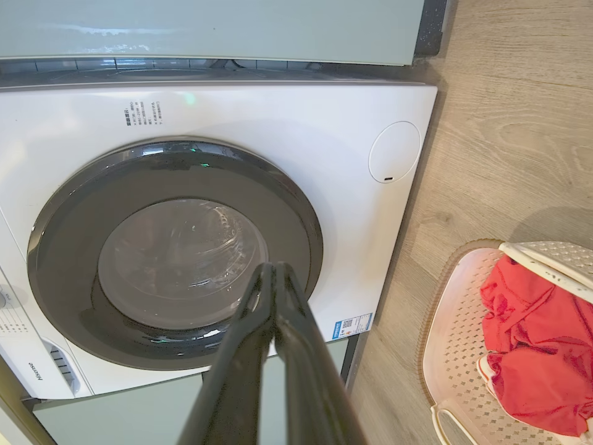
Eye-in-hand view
Estimate the distance between the camera and the spot at (20,161).
Roughly 14.6 in
Which is further into the scene, the spot at (115,254) or the spot at (107,416)?
The spot at (107,416)
What's the camera's distance to the spot at (229,300)?
Roughly 24.6 in
How far is the spot at (38,75) from where the picture was taken?
Roughly 14.6 in
Find the real distance, not the image one, between the spot at (107,416) and the spot at (38,75).
Roughly 28.4 in
Let me know the depth of the spot at (47,235).
Roughly 15.9 in
How far is the spot at (296,25) from where the picture was taken?
Roughly 17.0 in
What distance is there between the spot at (20,161) and the spot at (47,235)?
Roughly 4.2 in
